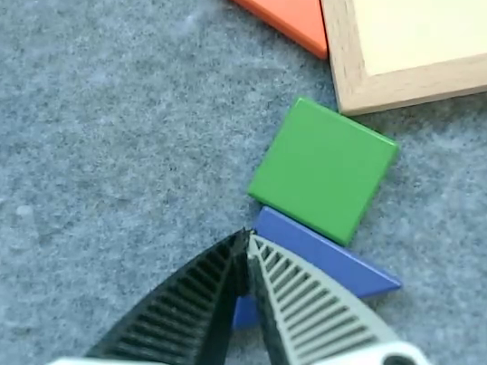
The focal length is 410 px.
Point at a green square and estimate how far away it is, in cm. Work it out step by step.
Pixel: (321, 170)
Endpoints: (296, 219), (349, 118)
Apparent size = √((349 − 296)² + (219 − 118)²) = 114 px
Real size ≈ 3.5 cm
Depth = focal length × real size ÷ apparent size = 410 × 3.5 ÷ 114 = 12.6 cm
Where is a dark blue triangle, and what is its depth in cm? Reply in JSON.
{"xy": [364, 279], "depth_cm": 12.1}
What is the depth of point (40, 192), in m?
0.147
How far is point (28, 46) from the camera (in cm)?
15.2
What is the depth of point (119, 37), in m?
0.147
